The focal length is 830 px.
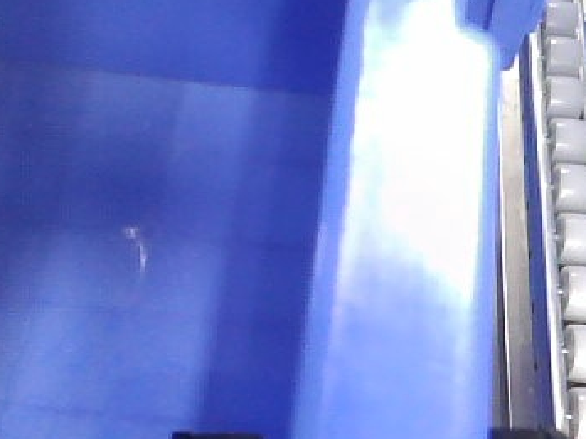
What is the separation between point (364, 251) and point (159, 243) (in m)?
0.19

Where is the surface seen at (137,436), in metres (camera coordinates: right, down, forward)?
(-0.047, 0.066, 0.255)

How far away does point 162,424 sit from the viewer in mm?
256

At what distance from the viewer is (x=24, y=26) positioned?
29.3 cm

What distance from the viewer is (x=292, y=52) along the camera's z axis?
285 millimetres

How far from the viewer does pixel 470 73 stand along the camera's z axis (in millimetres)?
110

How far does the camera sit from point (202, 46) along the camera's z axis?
28.8cm

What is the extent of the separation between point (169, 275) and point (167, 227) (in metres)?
0.02

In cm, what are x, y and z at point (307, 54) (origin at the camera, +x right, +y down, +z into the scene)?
(0.5, -5.6, 28.5)

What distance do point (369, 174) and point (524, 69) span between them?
1.518 feet

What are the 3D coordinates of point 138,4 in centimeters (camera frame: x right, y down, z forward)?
(-4.9, -6.8, 27.4)

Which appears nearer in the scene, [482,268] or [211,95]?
[482,268]

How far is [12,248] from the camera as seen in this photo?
285mm

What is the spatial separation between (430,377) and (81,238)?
0.21m

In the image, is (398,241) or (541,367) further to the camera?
(541,367)

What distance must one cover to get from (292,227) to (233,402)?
65 millimetres

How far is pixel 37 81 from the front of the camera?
31.0 cm

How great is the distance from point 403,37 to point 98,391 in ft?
0.60

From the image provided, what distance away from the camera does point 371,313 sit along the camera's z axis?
95mm

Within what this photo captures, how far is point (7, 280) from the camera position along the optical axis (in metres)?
0.28

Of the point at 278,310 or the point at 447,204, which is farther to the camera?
the point at 278,310

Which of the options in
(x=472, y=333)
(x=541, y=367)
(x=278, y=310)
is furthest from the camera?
(x=541, y=367)

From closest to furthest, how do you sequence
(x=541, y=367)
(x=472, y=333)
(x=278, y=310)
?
(x=472, y=333)
(x=278, y=310)
(x=541, y=367)
